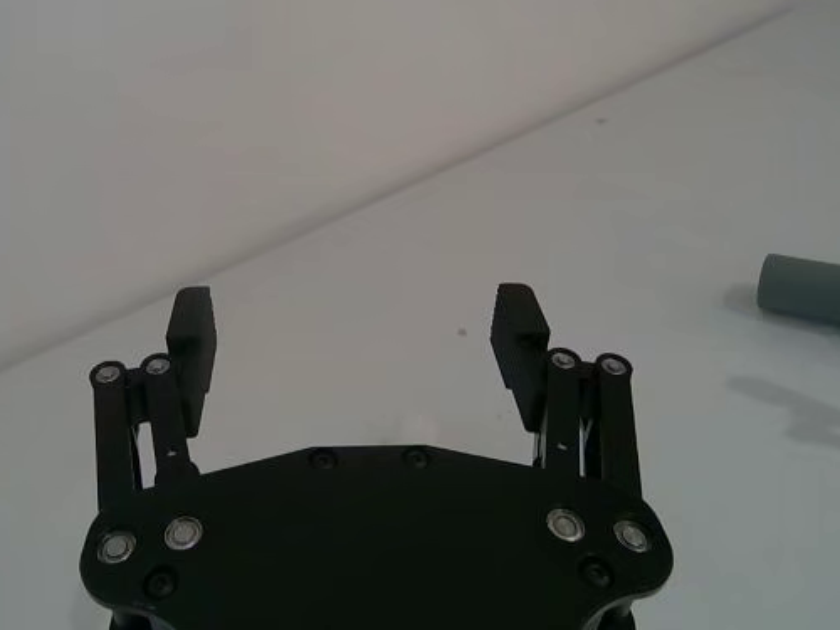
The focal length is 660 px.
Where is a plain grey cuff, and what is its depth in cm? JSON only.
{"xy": [813, 289], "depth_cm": 31.5}
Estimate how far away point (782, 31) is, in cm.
64.6
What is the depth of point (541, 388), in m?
0.143
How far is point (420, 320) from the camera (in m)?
0.410
